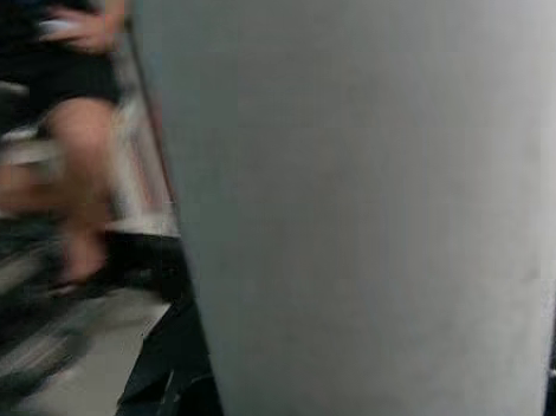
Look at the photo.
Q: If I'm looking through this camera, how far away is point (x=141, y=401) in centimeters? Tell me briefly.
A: Roughly 6.1 centimetres from the viewpoint.
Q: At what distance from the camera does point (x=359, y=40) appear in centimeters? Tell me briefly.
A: 4.7 centimetres from the camera.
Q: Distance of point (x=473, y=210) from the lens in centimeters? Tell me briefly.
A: It's 5.1 centimetres away.
